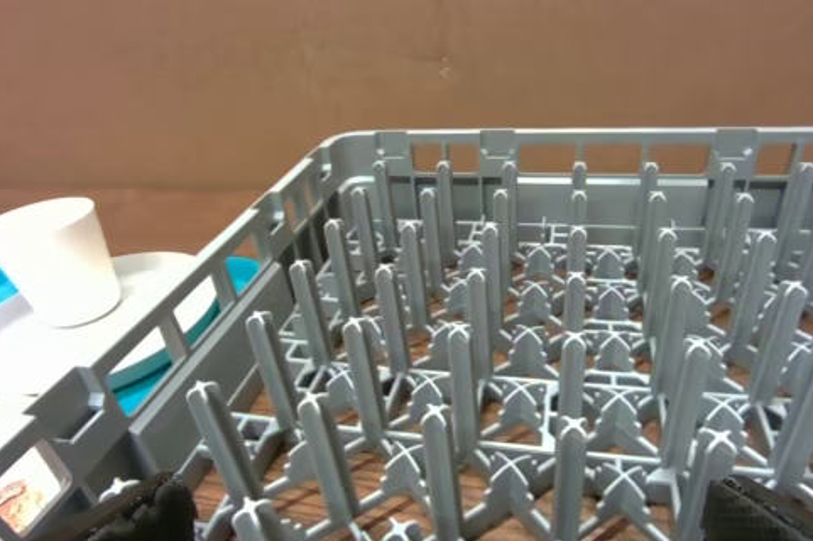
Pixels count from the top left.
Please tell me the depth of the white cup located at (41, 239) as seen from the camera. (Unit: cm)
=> About 38.8 centimetres.
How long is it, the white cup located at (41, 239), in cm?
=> About 10.2 centimetres.
